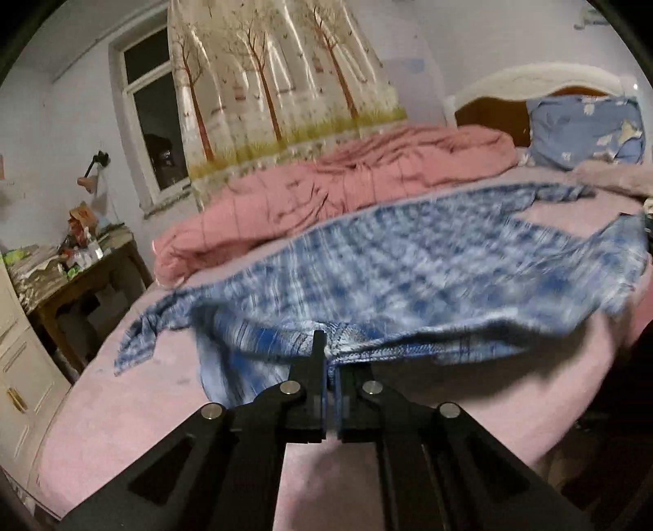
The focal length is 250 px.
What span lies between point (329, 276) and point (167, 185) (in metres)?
1.644

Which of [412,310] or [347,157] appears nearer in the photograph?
[412,310]

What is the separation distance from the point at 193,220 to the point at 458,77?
6.068ft

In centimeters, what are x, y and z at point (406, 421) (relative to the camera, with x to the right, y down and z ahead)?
(2.4, 4.3, 6.2)

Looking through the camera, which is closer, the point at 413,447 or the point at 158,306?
the point at 413,447

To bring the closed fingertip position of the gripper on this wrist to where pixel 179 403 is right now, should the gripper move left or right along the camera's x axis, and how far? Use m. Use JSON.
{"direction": "left", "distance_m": 0.190}

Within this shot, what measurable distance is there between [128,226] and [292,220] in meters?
1.323

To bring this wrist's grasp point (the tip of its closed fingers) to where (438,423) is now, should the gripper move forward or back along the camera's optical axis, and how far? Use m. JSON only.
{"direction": "back", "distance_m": 0.070}

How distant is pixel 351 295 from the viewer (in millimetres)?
378

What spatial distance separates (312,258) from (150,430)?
46.9 centimetres

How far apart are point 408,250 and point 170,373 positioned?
47.4 cm

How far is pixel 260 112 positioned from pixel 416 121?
102.4cm

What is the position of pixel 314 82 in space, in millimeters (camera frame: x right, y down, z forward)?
(-59, -1069, 1113)

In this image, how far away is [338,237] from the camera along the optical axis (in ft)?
2.098

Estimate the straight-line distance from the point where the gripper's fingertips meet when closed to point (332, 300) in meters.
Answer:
0.250

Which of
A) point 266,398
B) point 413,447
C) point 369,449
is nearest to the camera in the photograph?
point 413,447

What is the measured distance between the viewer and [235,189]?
96.3cm

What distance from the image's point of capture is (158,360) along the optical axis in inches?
14.13

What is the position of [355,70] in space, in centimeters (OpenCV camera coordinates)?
(19.2, -126.6, 118.3)

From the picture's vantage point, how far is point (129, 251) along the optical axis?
49.75 inches

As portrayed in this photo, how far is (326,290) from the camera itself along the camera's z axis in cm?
41.1

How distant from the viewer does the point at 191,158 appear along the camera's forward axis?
117.9 centimetres

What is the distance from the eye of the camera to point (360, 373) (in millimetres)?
90

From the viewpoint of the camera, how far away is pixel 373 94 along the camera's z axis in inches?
49.02

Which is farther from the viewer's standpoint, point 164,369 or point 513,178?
point 513,178

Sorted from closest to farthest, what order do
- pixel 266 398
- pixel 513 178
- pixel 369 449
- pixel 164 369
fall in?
pixel 266 398 < pixel 369 449 < pixel 164 369 < pixel 513 178

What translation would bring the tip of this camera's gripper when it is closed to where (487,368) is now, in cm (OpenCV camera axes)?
(15.6, 5.7, 6.1)
